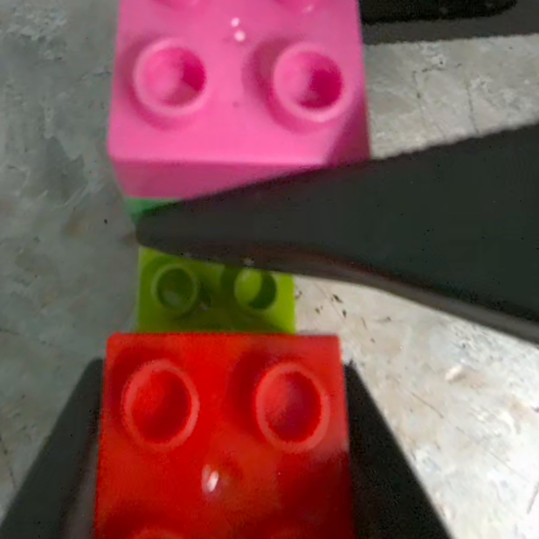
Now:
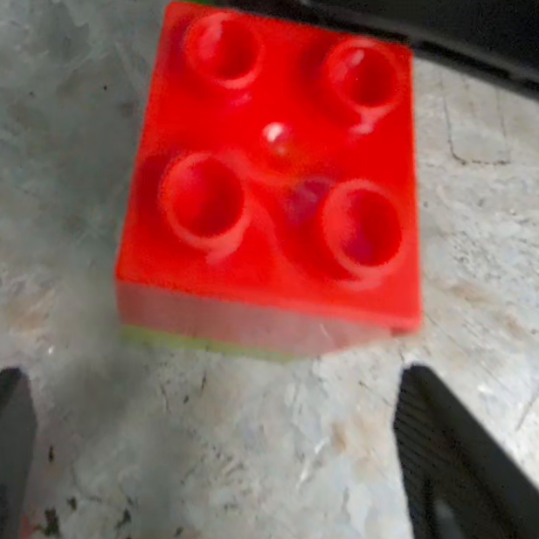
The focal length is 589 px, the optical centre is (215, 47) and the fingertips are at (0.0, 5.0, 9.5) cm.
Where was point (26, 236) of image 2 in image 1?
[49, 389]
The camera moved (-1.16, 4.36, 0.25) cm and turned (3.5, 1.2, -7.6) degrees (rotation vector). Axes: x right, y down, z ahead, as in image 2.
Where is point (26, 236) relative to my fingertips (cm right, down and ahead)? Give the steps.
Same point in image 1: (49, 389)
Lens distortion: small
Without the rotation = (49, 389) rotated by (-3.5, -1.2, 7.6) degrees = (-19, 414)
Parallax in y = 414 - 236 = 178 px
Pixels from centre = 414 - 47 = 367 px
Depth = (focal length * move down - pixels from centre * move ahead) / parallax = (589 * 4.36 - 367 * 0.25) / 178 = (2568.04 - 91.75) / 178 = 2476.29 / 178 = 13.9 cm
Right of the camera ~ -4.4 cm
Down from the camera ~ 4.2 cm
Offset = (right, down, depth) - fingertips = (-4.4, 4.2, 13.9) - (0.0, 5.0, 9.5) = (-4.4, -0.8, 4.4) cm
Is that point where the fingertips would close? no
